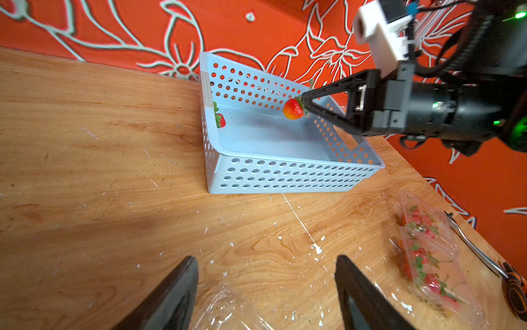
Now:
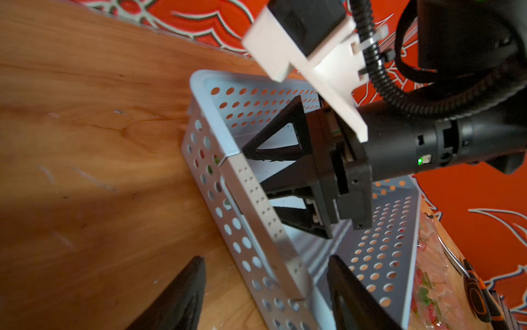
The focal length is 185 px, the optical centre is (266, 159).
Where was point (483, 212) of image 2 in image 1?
[520, 211]
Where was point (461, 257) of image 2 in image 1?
[501, 261]
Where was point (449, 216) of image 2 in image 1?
[483, 220]
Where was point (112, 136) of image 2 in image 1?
[175, 138]
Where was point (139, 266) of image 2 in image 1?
[189, 202]
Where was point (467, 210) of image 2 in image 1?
[503, 211]
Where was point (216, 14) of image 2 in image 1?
hidden
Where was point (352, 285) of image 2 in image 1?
on the gripper
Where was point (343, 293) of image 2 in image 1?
on the gripper
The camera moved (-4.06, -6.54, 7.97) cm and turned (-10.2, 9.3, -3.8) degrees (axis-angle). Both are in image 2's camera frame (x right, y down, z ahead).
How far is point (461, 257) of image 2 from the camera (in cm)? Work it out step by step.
In image 1: (501, 261)
Lens distortion: small, but non-square pixels can throw off triangulation
Depth by eye ≈ 47.7 cm
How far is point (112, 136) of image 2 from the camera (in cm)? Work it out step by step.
In image 1: (175, 138)
Lens distortion: small
With the camera's turn undone = (175, 138) rotated by (10.2, -9.3, 3.8) degrees = (132, 91)
Disparity in y = 91 − 136 = -45 px
Pixels from centre = 91 − 159 = -68 px
Depth = (focal length × move down − pixels from centre × move ahead) / disparity = (185 × (-6.54) − (-68) × 7.97) / (-45) = (-1209.9 − (-541.96)) / (-45) = -667.94 / (-45) = 14.8 cm
